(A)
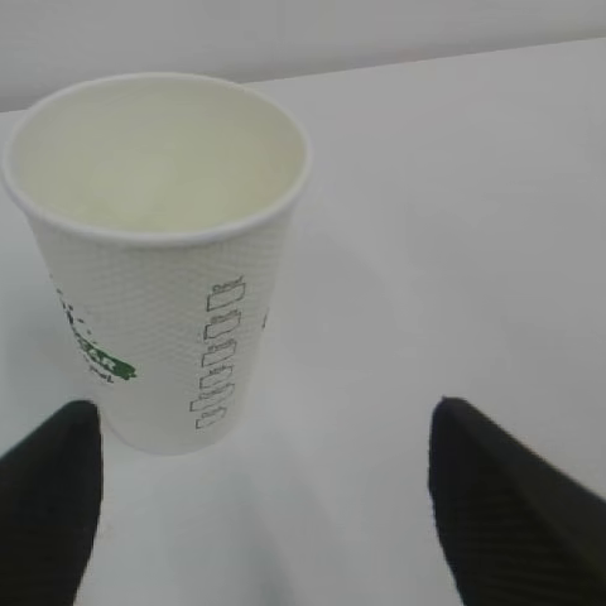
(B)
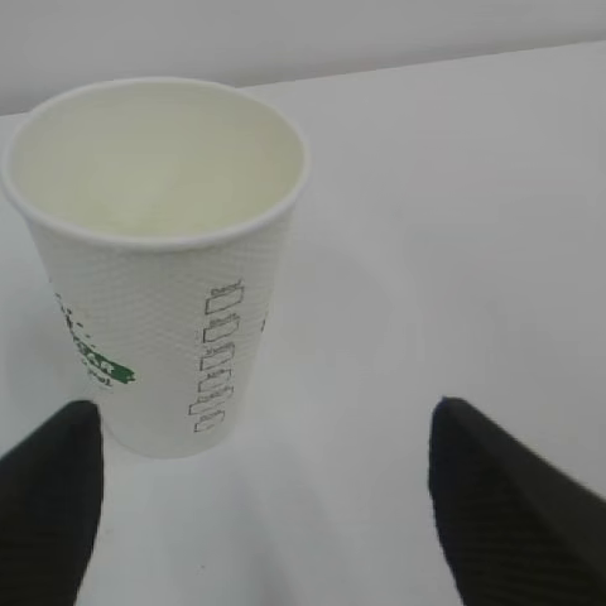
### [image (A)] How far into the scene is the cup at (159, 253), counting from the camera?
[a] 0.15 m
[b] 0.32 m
[a] 0.15 m

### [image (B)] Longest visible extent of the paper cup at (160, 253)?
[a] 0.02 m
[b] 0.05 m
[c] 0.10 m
[c] 0.10 m

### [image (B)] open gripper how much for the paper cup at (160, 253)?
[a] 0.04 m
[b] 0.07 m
[b] 0.07 m

